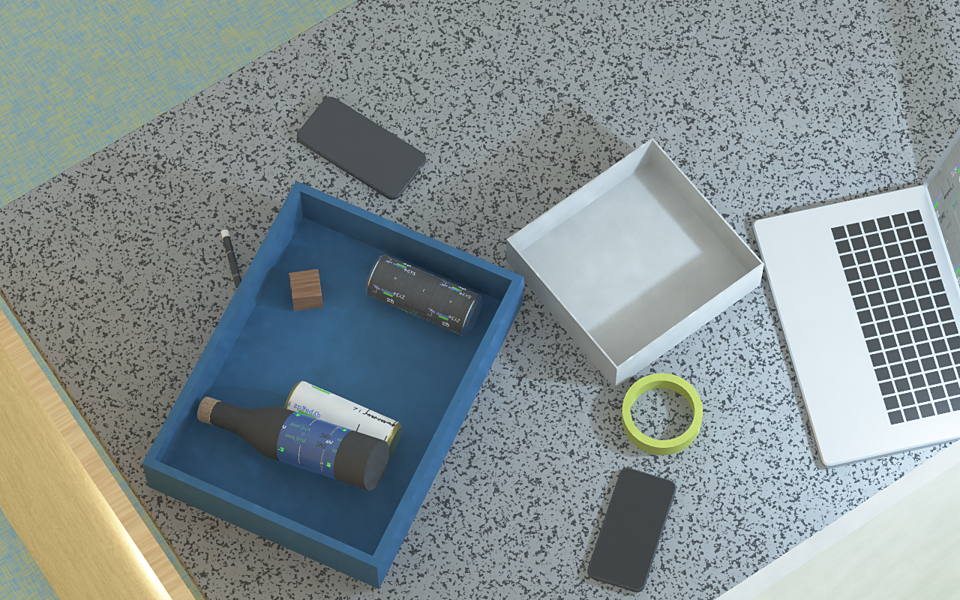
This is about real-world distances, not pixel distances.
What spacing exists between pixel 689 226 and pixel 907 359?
12.21 inches

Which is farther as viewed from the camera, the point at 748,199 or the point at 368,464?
the point at 748,199

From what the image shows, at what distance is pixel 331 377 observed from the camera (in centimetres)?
378.6

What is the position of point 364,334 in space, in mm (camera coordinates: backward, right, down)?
(-3809, -139, 41)

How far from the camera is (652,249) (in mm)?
3855

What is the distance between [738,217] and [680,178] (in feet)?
0.298

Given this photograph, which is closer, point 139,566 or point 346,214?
point 139,566

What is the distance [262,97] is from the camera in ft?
12.939

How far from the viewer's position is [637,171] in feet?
12.790

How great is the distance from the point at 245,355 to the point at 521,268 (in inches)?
13.60

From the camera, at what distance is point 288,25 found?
16.359 feet

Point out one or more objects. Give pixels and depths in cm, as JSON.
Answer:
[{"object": "pencil", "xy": [231, 257], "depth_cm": 384.5}, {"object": "phone", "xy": [631, 529], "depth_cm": 370.2}]

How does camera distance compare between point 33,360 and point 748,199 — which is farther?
point 748,199

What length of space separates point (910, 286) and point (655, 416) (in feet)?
1.144

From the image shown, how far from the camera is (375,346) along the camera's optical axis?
380.3 cm

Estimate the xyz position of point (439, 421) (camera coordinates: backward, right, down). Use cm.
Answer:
(-376.3, -4.7, 14.3)

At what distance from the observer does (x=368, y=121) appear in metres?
3.921

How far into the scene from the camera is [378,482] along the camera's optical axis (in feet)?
12.051
